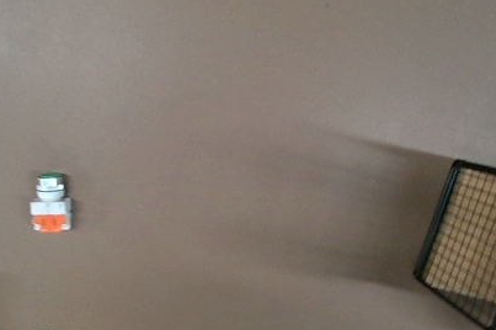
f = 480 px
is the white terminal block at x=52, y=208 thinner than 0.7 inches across no
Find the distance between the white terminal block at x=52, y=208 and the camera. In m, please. 0.523 meters
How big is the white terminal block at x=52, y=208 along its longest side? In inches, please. 2.6 inches
